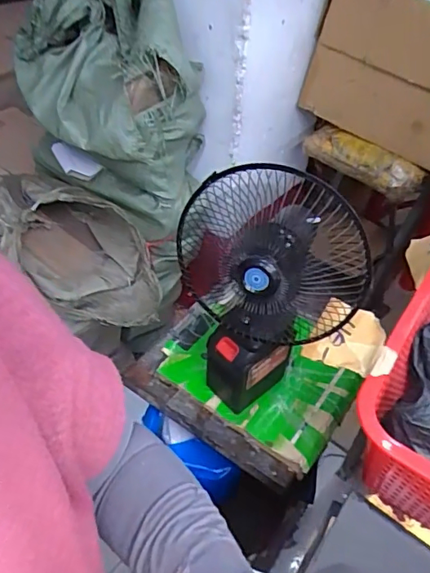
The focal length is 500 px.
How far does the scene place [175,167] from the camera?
117.5 centimetres

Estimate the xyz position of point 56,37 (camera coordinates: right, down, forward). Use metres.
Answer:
(-0.350, -0.549, 1.099)

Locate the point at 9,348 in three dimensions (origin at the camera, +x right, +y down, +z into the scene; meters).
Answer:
(-0.090, 0.027, 0.220)

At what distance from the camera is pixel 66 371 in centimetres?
23.5

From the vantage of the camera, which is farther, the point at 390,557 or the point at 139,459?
the point at 390,557

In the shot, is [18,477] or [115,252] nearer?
[18,477]

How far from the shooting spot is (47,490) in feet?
0.705

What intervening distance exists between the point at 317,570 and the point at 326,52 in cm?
114.9

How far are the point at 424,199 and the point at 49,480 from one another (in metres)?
1.304

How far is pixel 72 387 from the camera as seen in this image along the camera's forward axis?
0.234 meters

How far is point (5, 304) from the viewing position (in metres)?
0.219

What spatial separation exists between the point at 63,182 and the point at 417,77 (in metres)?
0.934

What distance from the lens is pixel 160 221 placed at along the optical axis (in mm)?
1256

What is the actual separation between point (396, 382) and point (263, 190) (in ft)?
0.915

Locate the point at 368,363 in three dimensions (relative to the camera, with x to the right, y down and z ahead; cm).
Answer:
(16.3, 8.2, 53.0)

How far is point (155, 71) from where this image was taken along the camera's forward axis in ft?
3.285

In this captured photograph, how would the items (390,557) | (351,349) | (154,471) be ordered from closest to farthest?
(154,471) < (390,557) < (351,349)

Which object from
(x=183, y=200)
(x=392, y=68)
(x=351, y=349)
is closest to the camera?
(x=351, y=349)

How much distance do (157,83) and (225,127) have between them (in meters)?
0.271

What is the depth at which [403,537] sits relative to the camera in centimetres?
45.5

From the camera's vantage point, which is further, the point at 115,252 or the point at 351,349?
the point at 115,252

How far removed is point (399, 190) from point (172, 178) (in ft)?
1.833

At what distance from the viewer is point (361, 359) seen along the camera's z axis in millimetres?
540
